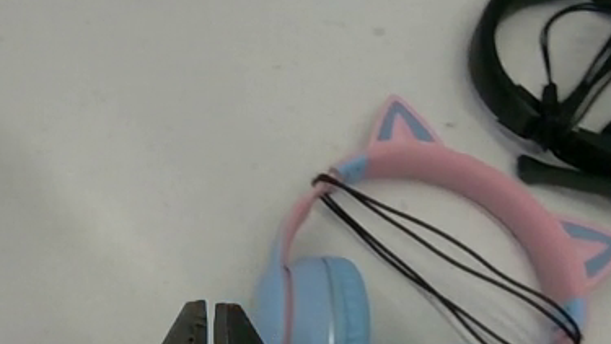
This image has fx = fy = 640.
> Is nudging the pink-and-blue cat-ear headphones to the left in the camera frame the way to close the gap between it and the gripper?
yes
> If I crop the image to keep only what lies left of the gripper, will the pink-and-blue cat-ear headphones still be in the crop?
no
